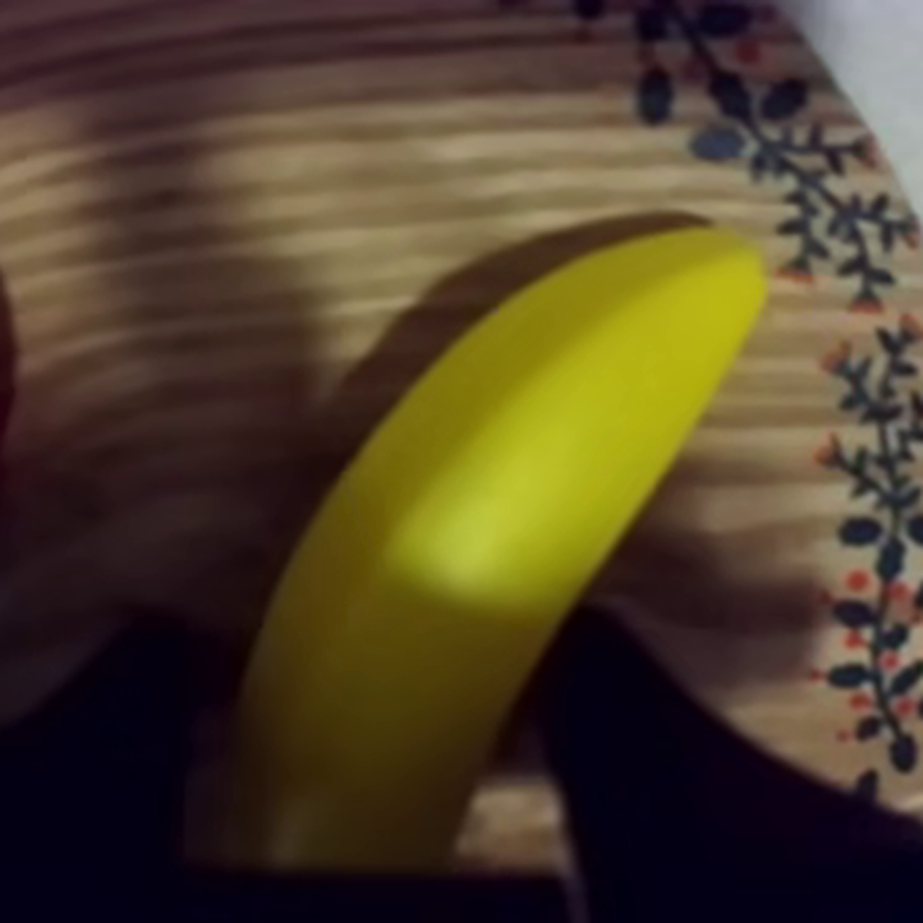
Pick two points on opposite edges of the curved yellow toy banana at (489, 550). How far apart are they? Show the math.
Real size: about 2.9 cm
Opposite edges: (348, 469), (576, 600)
Size in the image = sqrt((576 - 348)^2 + (600 - 469)^2) = 263 px
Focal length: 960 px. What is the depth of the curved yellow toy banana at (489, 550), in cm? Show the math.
Depth = focal length * real size / size in the image = 960 * 2.9 / 263 = 10.6 cm
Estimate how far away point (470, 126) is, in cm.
11.4
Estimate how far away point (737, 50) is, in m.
0.111
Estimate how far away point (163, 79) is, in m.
0.111
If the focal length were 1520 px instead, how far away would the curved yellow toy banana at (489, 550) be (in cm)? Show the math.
Depth = focal length * real size / size in the image = 1520 * 2.9 / 263 = 16.8 cm
